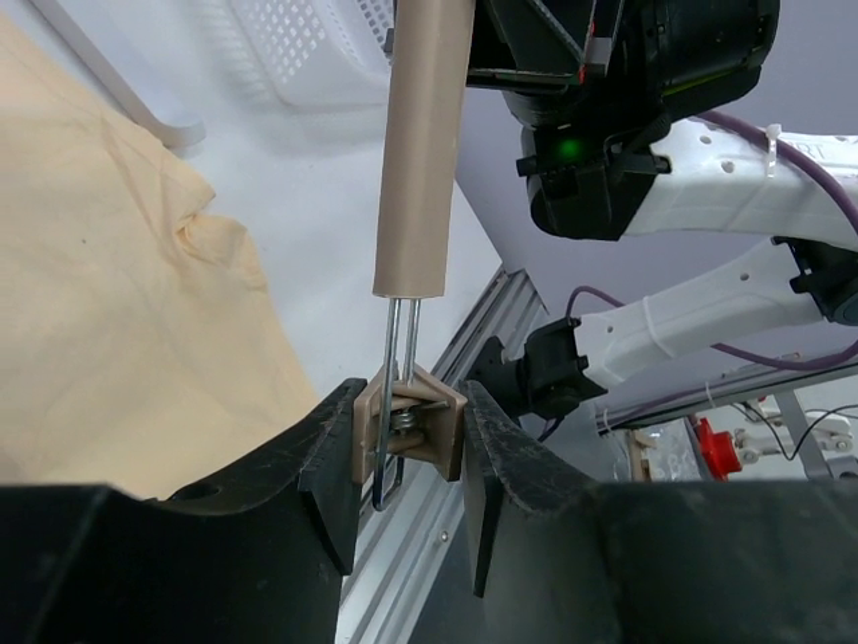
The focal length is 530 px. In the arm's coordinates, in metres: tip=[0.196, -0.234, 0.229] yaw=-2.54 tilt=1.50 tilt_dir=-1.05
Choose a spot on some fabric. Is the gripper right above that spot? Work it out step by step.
Fabric: at (150, 368)
Where the gripper would land: (90, 511)
Gap right in the picture ≈ 0.006 m
Gap up in the picture ≈ 0.086 m
Picture right, in the arm's axes = (cos(yaw), sin(yaw)) = (cos(-2.54), sin(-2.54)) = (-0.824, -0.566)
Picture up, in the arm's axes = (-sin(yaw), cos(yaw)) = (0.566, -0.824)
Move = gap right · picture right + gap up · picture up = 0.006 · (-0.824, -0.566) + 0.086 · (0.566, -0.824) = (0.044, -0.074) m
Goal = tip + move = (0.196, -0.234) + (0.044, -0.074) = (0.240, -0.308) m
Distance to move = √(0.044² + (-0.074)²) = 0.086 m
Lined up (within 0.02 m)? 0.086 ≥ 0.02, so no
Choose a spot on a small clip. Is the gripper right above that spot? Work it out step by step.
Small clip: at (772, 133)
Where the gripper would land: (90, 511)
Gap right in the picture ≈ 0.186 m
Gap up in the picture ≈ 0.202 m
Picture right, in the arm's axes = (cos(yaw), sin(yaw)) = (cos(-2.54), sin(-2.54)) = (-0.824, -0.566)
Picture up, in the arm's axes = (-sin(yaw), cos(yaw)) = (0.566, -0.824)
Move = gap right · picture right + gap up · picture up = 0.186 · (-0.824, -0.566) + 0.202 · (0.566, -0.824) = (-0.039, -0.272) m
Goal = tip + move = (0.196, -0.234) + (-0.039, -0.272) = (0.157, -0.506) m
Distance to move = √((-0.039)² + (-0.272)²) = 0.275 m
Lined up (within 0.02 m)? 0.275 ≥ 0.02, so no
